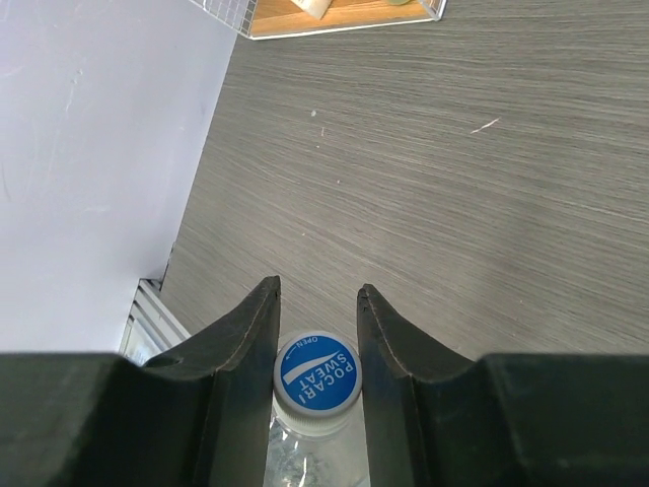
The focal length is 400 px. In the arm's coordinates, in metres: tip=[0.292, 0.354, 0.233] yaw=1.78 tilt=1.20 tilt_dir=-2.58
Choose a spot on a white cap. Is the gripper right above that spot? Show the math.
White cap: at (316, 374)
Spot straight below the gripper: (505, 307)
Error right in the image ≈ 0.012 m (measured parallel to the ground, though from here the point appears left of the landing spot)
Error up in the image ≈ -0.028 m
Image right, in the arm's axes = (cos(yaw), sin(yaw)) = (cos(1.78), sin(1.78)) = (-0.208, 0.978)
Image up, in the arm's axes = (-sin(yaw), cos(yaw)) = (-0.978, -0.208)
Move = error right · image right + error up · image up = 0.012 · (-0.208, 0.978) + (-0.028) · (-0.978, -0.208) = (0.025, 0.018) m
New position = tip + move = (0.292, 0.354) + (0.025, 0.018) = (0.317, 0.372) m
Distance to move = √(0.025² + 0.018²) = 0.031 m
Lined up (within 0.02 m)? 0.031 ≥ 0.02, so no
